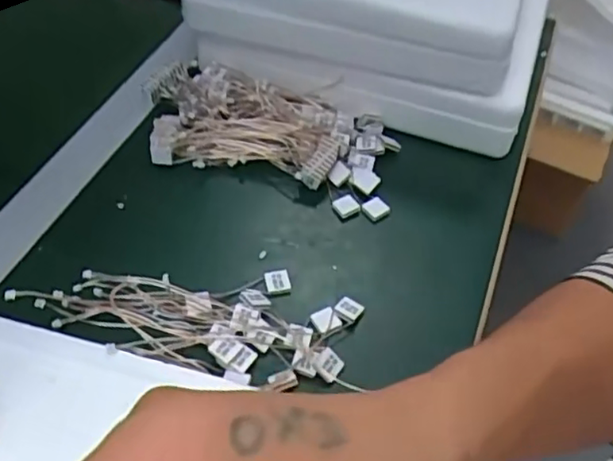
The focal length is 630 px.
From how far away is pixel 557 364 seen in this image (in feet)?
0.823

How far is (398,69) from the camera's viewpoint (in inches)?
18.45

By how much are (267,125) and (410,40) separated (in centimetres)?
12.0

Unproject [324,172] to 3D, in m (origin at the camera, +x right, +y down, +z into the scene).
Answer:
(0.013, -0.043, 0.465)

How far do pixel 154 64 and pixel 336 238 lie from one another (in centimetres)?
20.9

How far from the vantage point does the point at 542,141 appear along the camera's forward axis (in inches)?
41.51

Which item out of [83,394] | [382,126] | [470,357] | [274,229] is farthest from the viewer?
[382,126]

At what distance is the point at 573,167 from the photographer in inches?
42.91

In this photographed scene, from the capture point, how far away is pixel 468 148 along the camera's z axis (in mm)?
500

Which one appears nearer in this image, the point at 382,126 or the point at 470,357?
the point at 470,357

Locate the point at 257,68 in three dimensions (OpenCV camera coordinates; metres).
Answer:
(-0.040, -0.131, 0.513)

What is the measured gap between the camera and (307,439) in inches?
6.66

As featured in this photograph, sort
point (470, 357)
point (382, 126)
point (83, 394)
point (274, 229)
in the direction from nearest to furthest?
point (470, 357) < point (83, 394) < point (274, 229) < point (382, 126)

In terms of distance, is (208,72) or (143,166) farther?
(208,72)

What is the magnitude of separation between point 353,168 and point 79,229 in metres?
0.200

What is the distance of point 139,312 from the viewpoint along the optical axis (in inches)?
15.37

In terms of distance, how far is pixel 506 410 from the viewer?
0.723 feet

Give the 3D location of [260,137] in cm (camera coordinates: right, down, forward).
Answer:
(-3.4, -6.9, 47.0)

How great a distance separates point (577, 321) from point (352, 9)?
25.8 cm

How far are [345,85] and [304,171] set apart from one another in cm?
8.2

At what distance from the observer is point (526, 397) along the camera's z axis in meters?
0.230

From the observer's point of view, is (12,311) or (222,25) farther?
(222,25)

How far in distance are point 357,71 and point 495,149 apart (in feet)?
0.410
